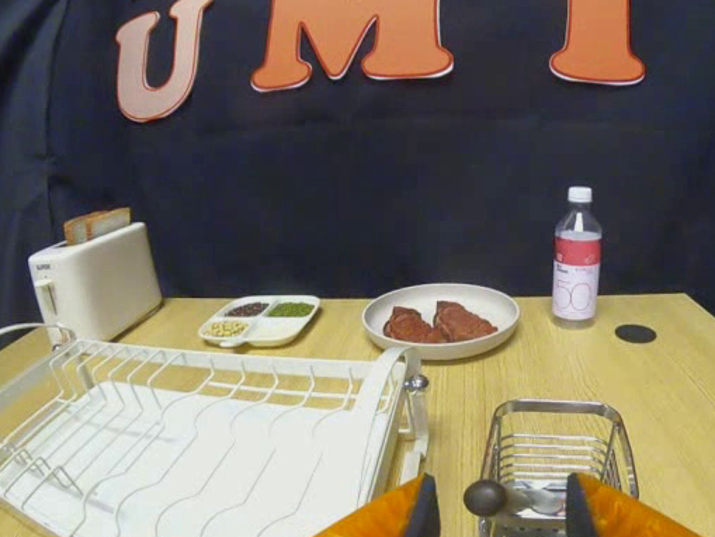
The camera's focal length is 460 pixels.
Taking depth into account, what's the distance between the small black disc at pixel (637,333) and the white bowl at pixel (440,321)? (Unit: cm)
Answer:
I get 23.6 centimeters.
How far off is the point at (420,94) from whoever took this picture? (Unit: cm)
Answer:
About 64.8 centimeters from the camera.
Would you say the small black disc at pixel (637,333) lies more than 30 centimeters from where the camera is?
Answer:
Yes
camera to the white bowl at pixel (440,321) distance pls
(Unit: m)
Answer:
Approximately 0.528 meters.
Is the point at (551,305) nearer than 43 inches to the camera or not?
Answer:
Yes
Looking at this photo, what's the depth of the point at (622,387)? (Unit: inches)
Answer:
Roughly 13.8 inches.
